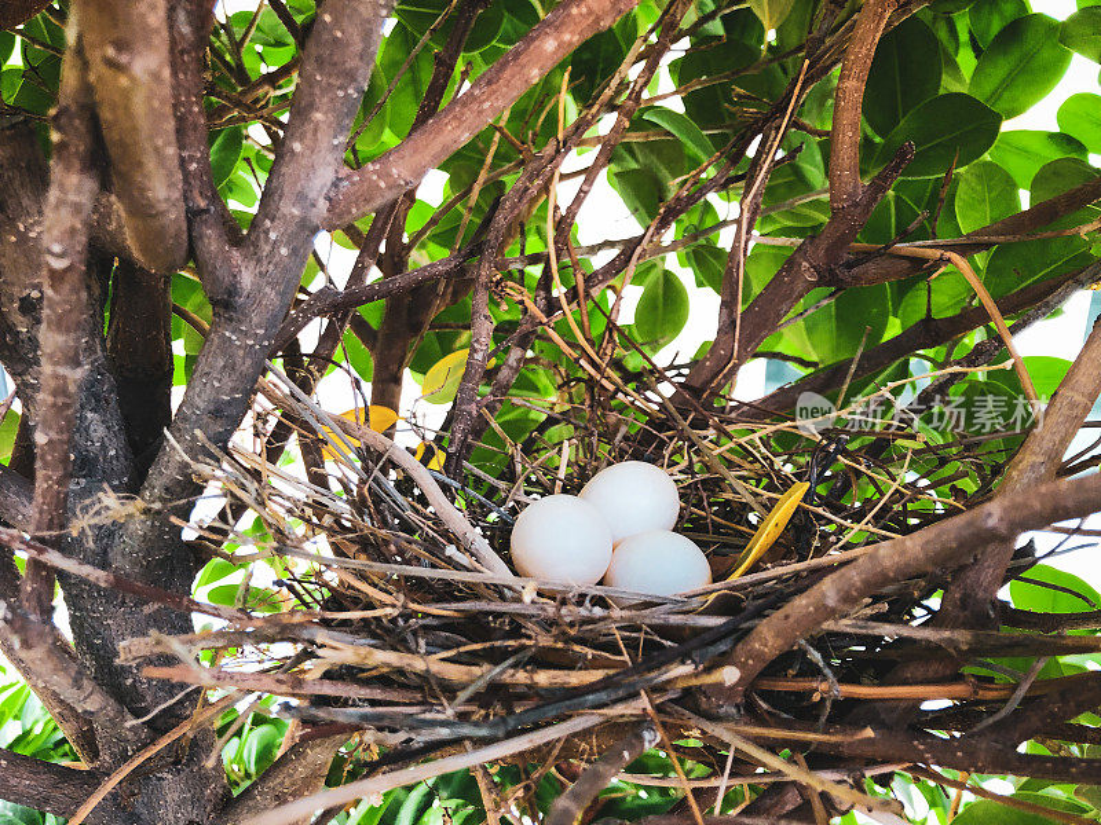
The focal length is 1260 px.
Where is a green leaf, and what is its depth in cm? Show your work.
Position in the image: (943, 134)
Edges: (875, 160), (998, 114)
Size in pixels = √((998 − 875)² + (160 − 114)²) = 131 px
Physical size ≈ 4.4 cm
Depth = focal length × physical size ÷ size in pixels = 1260 × 4.4 ÷ 131 = 42.3 cm
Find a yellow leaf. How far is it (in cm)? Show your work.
Position in the image: (768, 531)
Edges: (701, 608), (805, 481)
Size in pixels = √((805 − 701)² + (608 − 481)²) = 164 px
Physical size ≈ 4.6 cm
Depth = focal length × physical size ÷ size in pixels = 1260 × 4.6 ÷ 164 = 35.3 cm
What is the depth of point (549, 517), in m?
0.361
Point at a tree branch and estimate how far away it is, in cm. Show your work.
Position in the image: (63, 310)
Edges: (43, 615), (72, 25)
Size in pixels = √((72 − 43)² + (615 − 25)²) = 591 px
Physical size ≈ 14.5 cm
Depth = focal length × physical size ÷ size in pixels = 1260 × 14.5 ÷ 591 = 30.9 cm
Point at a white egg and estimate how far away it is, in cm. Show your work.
Position in the image: (658, 564)
Edges: (611, 564), (710, 567)
Size in pixels = √((710 − 611)² + (567 − 564)²) = 99 px
Physical size ≈ 2.9 cm
Depth = focal length × physical size ÷ size in pixels = 1260 × 2.9 ÷ 99 = 36.9 cm
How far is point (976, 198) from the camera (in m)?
0.482
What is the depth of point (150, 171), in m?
0.315
